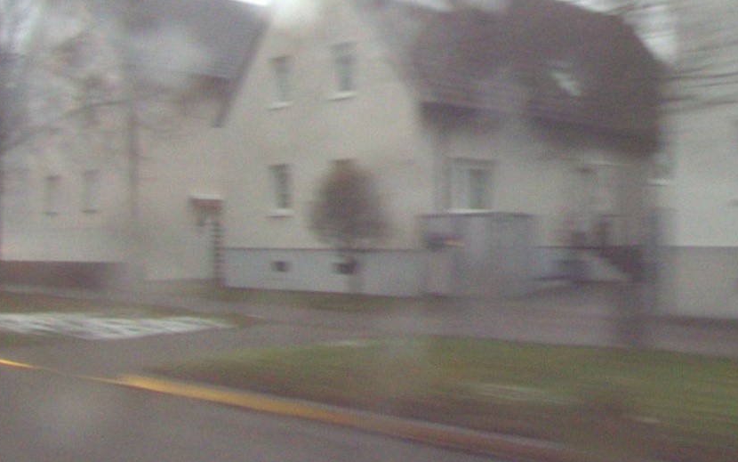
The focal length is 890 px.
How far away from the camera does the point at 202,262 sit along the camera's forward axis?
89.9 feet

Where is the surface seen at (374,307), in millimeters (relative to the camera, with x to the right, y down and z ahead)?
(159, 1512, 18132)

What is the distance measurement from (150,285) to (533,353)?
18.9m

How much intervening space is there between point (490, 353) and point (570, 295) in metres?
10.4

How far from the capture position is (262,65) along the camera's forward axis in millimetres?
24508

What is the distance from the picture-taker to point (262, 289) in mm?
23810

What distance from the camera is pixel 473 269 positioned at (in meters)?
19.2

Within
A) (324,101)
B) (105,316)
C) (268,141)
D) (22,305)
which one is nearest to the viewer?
(105,316)

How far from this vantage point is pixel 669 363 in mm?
8338

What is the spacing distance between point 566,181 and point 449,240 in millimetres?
5677

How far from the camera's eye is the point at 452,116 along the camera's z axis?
69.5ft

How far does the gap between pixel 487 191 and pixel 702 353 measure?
44.4 feet

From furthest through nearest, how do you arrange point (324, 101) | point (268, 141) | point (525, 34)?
point (268, 141) > point (324, 101) > point (525, 34)

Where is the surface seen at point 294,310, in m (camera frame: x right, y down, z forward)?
(-1.41, 1.52, 17.69)

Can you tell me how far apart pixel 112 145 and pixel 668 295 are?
734 inches

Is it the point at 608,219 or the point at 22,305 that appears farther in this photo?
the point at 608,219

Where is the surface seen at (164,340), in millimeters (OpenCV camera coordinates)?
(-2993, 1584, 13594)

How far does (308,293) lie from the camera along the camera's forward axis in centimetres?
2221

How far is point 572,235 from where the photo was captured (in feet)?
78.5

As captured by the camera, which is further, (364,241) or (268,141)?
(268,141)

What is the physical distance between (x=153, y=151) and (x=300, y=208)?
8131 mm

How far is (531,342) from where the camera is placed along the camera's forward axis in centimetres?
1116
